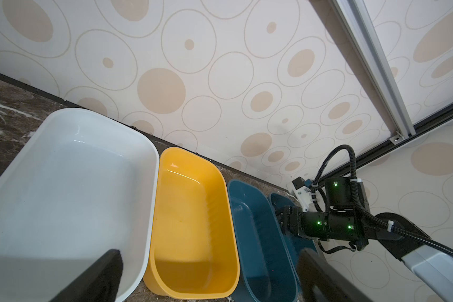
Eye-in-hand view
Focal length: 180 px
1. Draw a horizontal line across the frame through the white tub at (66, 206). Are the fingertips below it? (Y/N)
Y
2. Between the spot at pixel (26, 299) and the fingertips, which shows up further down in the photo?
the spot at pixel (26, 299)
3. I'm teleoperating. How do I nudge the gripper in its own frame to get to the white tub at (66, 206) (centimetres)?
left: 20 cm, then down: 8 cm, then forward: 13 cm
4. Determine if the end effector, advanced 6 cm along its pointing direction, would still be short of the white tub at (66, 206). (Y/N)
Y
